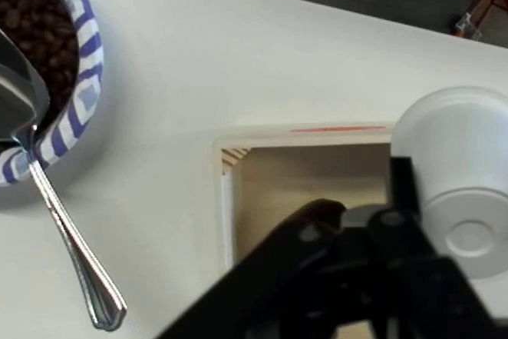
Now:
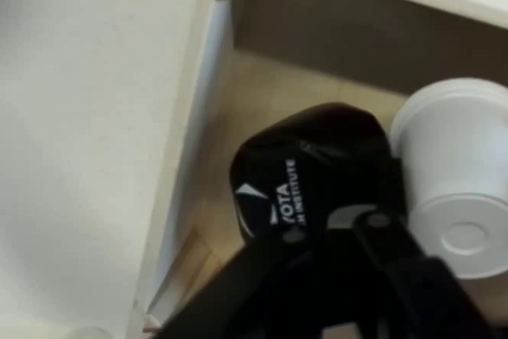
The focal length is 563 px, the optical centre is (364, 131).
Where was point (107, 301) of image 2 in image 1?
hidden
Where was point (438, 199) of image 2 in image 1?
moved
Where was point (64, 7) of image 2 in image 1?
[155, 145]
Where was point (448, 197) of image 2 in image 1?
moved
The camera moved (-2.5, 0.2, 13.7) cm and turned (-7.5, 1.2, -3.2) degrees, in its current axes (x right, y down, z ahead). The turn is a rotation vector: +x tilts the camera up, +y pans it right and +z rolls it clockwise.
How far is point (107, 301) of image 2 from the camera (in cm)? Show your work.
Same point in image 1: hidden, so can't triangulate
Depth ≈ 23.9 cm
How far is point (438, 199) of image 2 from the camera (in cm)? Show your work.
Same point in image 1: it moved, so can't triangulate
Depth ≈ 15.5 cm
